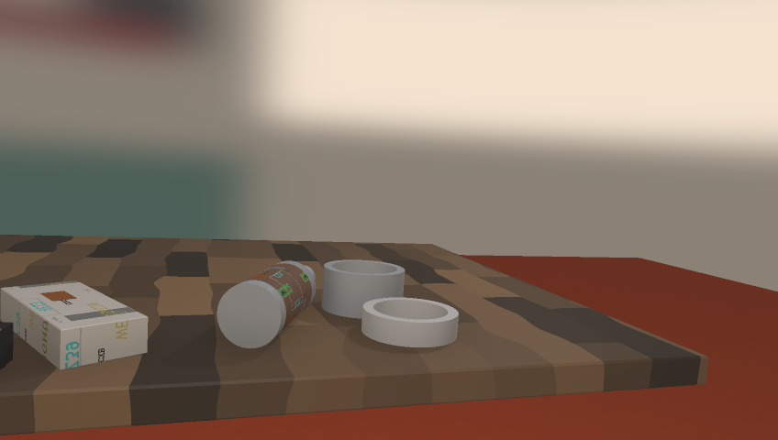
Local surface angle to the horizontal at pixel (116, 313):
0°
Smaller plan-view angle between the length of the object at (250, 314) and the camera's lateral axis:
83°
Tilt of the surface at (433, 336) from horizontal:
90°
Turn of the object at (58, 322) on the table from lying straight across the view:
43°
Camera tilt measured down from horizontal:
6°
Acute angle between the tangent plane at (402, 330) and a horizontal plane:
90°
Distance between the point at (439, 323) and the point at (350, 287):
12cm
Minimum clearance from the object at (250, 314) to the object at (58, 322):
6cm
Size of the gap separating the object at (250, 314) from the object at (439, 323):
6cm
